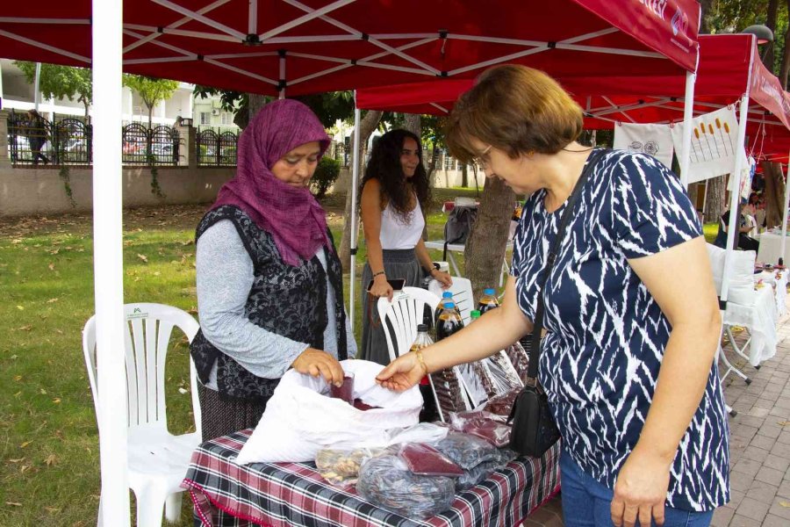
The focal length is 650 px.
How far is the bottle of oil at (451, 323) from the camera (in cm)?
269.3
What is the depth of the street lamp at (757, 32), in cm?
742.6
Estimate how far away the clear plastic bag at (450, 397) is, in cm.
222.3
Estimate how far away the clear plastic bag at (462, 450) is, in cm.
164.8
